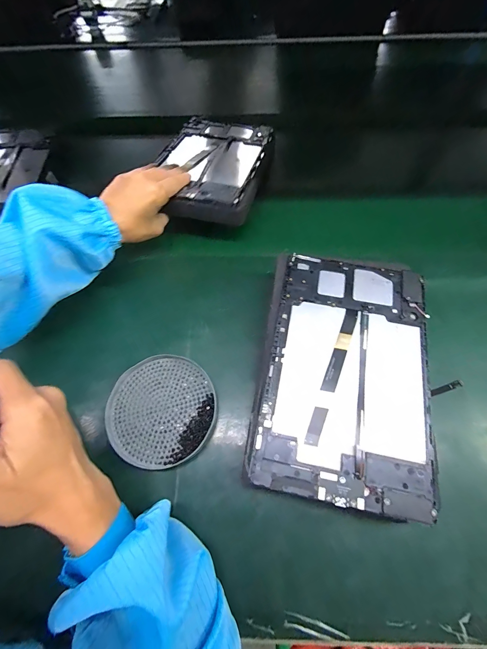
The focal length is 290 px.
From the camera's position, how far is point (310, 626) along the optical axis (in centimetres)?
24.5

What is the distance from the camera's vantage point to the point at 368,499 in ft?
0.78

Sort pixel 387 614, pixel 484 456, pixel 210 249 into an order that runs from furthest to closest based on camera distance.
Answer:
pixel 210 249, pixel 484 456, pixel 387 614

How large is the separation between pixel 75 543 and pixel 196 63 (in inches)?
38.37

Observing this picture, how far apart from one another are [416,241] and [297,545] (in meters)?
0.40

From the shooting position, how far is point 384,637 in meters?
0.24

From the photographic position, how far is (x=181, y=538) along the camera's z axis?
0.25m

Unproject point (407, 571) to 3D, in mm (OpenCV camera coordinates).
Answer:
(145, 217, 256)

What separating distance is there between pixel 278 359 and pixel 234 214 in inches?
7.87

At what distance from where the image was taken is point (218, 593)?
22.9 centimetres

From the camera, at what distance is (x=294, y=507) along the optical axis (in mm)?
281

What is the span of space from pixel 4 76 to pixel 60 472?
0.98 metres

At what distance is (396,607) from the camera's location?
9.75 inches

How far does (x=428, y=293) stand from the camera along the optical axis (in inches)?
14.72

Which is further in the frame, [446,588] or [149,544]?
[446,588]

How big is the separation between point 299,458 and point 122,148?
0.60 metres

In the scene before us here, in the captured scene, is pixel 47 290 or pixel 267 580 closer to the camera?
pixel 267 580

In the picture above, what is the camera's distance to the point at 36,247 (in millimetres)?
281

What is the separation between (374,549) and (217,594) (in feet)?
0.48

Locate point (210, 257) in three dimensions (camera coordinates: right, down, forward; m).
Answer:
(-0.047, -0.095, 0.412)

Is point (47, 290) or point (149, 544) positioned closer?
point (149, 544)

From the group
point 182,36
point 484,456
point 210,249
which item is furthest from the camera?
point 182,36

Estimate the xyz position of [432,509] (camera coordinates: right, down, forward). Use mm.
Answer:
(152, 148, 233)
